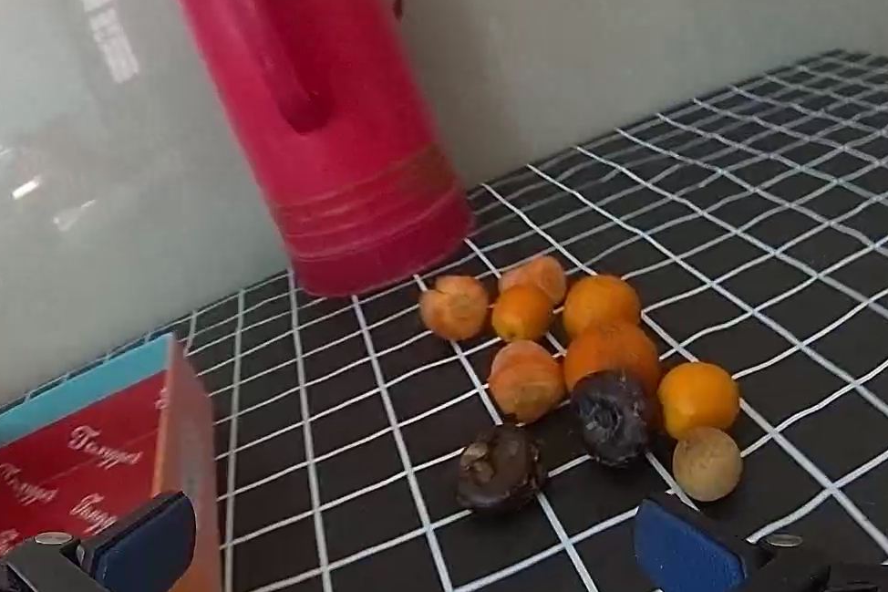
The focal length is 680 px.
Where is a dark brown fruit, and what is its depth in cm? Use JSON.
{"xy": [500, 471], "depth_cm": 25.5}
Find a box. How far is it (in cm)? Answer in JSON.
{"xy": [125, 434], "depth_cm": 40.8}
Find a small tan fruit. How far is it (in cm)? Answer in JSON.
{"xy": [707, 459], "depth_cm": 21.8}
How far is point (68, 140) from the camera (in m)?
0.526
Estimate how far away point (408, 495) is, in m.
0.288
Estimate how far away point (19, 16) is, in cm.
47.2
